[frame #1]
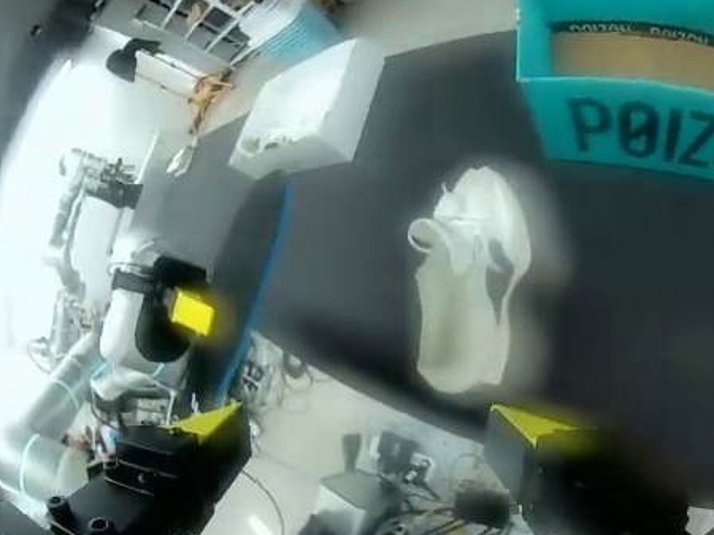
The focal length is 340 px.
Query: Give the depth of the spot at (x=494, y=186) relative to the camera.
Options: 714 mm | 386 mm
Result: 386 mm
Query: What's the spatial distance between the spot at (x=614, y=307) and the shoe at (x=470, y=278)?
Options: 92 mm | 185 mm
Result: 185 mm
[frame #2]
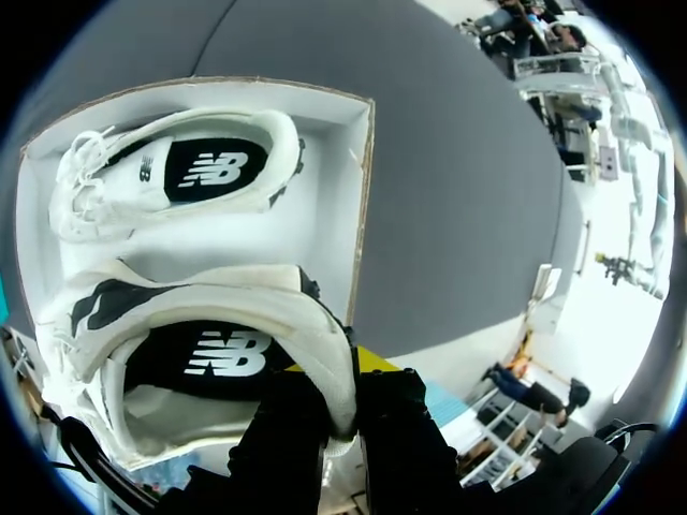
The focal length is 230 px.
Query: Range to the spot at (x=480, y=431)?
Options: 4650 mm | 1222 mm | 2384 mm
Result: 1222 mm
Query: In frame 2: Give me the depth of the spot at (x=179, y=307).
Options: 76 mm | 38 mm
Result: 76 mm
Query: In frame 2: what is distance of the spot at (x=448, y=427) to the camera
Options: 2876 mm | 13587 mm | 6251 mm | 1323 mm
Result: 1323 mm
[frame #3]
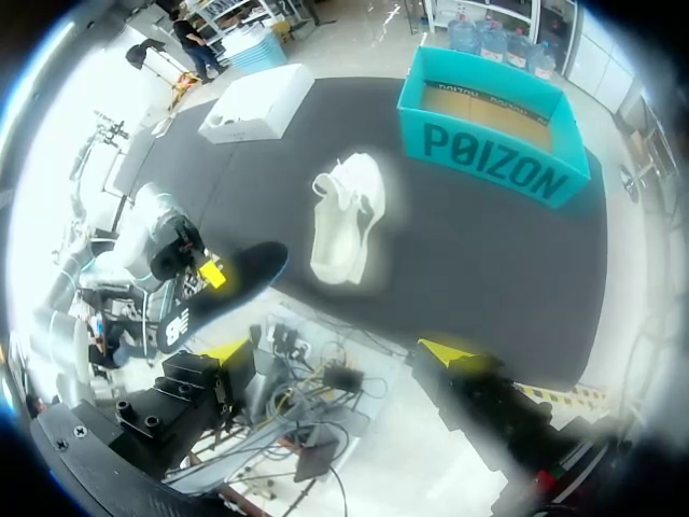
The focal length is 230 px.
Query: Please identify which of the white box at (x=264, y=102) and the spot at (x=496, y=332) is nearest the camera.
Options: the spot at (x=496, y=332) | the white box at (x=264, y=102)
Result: the spot at (x=496, y=332)
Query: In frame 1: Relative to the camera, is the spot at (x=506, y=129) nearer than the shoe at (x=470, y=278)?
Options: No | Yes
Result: No
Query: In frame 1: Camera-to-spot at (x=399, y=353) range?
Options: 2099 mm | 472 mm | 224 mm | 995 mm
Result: 472 mm
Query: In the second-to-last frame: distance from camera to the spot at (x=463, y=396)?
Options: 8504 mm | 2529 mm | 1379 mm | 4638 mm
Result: 2529 mm
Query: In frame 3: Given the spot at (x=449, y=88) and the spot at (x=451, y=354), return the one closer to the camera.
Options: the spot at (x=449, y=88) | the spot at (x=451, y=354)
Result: the spot at (x=451, y=354)
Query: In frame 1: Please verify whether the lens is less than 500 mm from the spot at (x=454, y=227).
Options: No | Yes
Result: Yes
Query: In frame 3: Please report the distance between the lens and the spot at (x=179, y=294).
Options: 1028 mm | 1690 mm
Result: 1690 mm
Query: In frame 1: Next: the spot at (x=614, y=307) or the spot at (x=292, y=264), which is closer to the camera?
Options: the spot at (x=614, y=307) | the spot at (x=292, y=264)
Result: the spot at (x=614, y=307)
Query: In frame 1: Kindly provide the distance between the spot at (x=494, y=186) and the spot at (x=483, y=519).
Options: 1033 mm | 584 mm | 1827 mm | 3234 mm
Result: 1033 mm
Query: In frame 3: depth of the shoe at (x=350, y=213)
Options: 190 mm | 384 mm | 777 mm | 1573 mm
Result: 384 mm
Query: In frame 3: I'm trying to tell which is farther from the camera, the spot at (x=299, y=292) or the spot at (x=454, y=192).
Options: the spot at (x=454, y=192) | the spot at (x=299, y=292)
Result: the spot at (x=299, y=292)
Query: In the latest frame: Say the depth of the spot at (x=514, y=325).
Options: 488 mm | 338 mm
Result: 338 mm
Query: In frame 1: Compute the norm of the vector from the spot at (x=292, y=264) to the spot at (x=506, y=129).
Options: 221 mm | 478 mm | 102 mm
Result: 478 mm
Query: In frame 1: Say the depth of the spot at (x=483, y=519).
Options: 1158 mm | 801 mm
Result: 801 mm
